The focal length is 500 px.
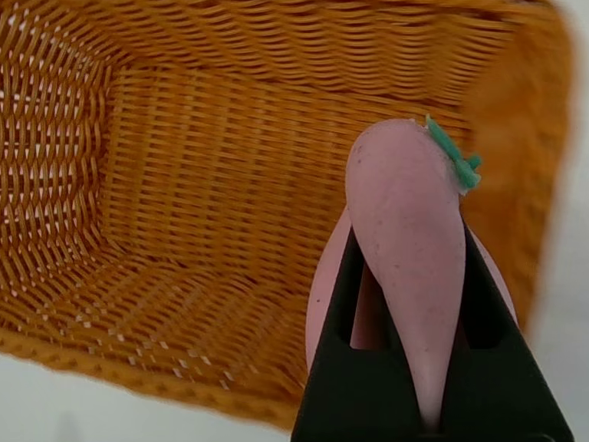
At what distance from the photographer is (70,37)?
0.917 ft

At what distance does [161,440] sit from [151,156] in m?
0.19

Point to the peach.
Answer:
(409, 219)

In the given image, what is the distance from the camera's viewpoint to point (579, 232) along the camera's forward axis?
247 millimetres

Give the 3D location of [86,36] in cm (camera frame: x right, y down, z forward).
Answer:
(-11.2, -10.1, 28.4)

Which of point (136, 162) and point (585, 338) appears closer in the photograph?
point (585, 338)

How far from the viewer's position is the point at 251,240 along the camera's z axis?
29.2 centimetres

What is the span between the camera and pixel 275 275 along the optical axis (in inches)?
11.35

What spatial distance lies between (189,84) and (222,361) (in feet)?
0.53

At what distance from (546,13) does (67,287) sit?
26.4cm

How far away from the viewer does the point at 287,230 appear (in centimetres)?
28.5

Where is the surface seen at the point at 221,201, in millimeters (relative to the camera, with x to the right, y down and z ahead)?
(-42, -12, 298)

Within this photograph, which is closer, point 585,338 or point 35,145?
point 585,338

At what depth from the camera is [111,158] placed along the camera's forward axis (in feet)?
1.05

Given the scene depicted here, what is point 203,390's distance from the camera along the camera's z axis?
21.5 centimetres

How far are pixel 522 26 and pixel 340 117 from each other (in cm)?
11.6

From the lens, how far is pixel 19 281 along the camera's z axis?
10.84 inches

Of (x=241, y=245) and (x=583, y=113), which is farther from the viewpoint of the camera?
(x=241, y=245)
